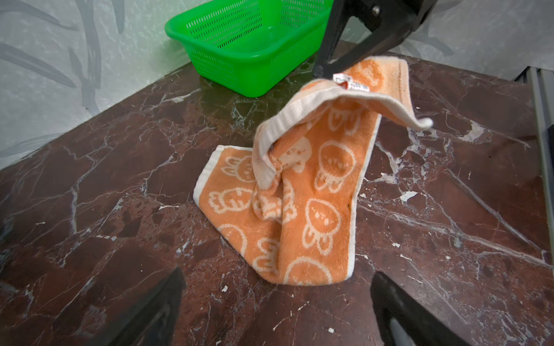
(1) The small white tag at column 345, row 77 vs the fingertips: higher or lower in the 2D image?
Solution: Higher.
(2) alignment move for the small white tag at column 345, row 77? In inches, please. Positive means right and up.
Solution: [2.5, 3.2]
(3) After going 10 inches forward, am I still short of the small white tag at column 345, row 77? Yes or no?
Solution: No.
